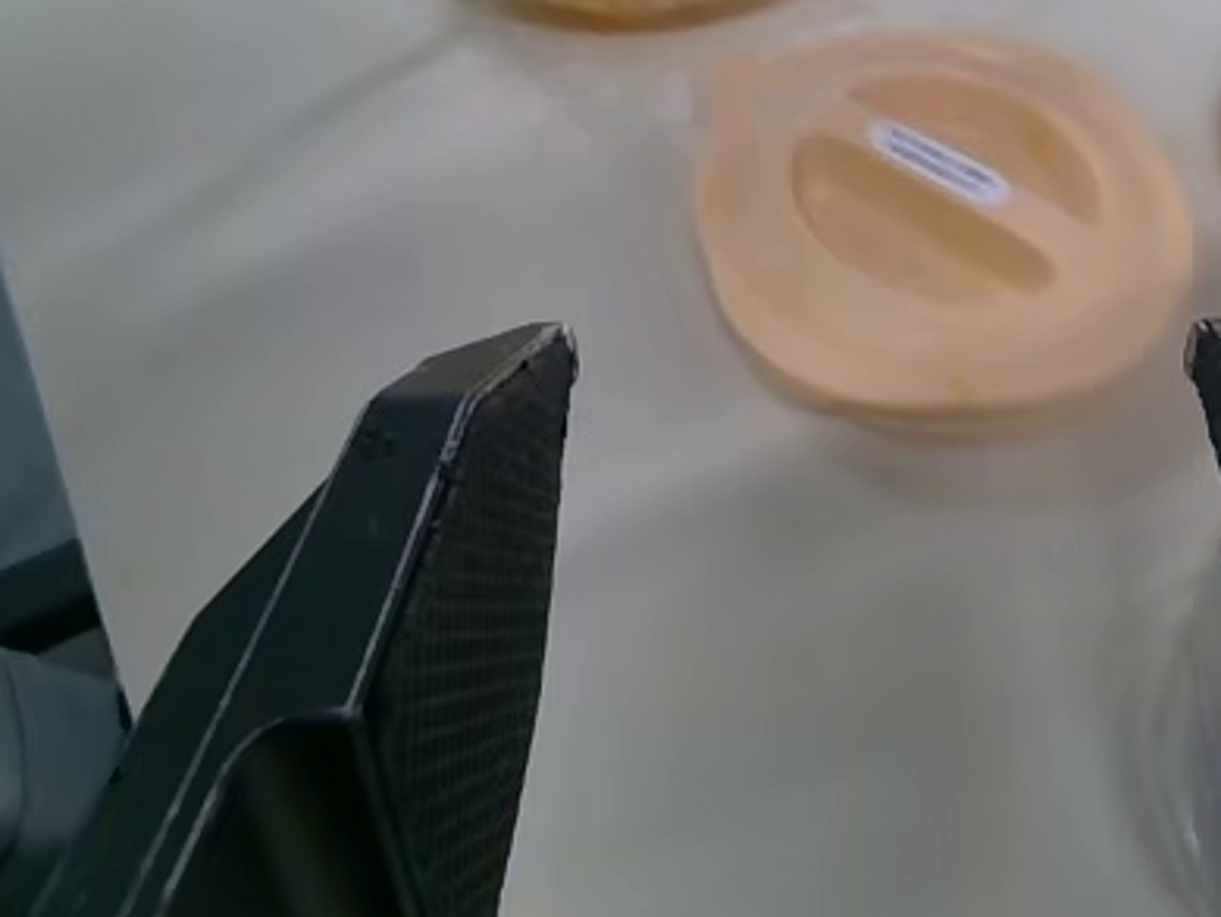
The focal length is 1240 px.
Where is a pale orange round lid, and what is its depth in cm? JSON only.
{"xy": [940, 223], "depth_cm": 30.1}
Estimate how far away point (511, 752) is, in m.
0.08
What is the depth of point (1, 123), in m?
0.32
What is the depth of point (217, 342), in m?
0.29
